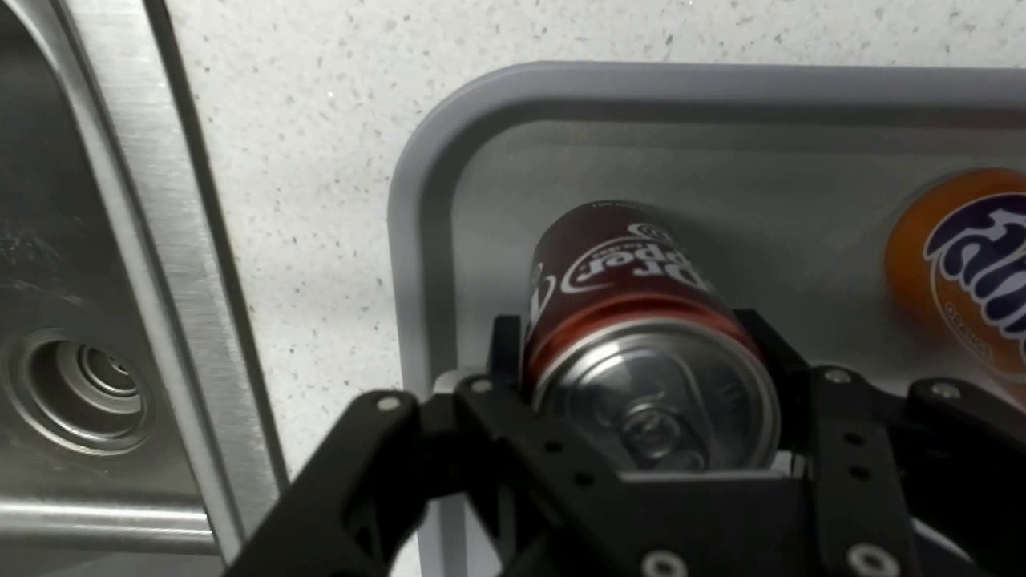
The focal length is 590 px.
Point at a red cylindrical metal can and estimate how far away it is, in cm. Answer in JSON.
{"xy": [643, 365], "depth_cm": 12.9}
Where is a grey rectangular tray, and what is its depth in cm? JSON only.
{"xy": [785, 155], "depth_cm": 20.6}
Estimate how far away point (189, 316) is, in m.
0.25
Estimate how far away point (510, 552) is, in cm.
10.7
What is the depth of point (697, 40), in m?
0.19
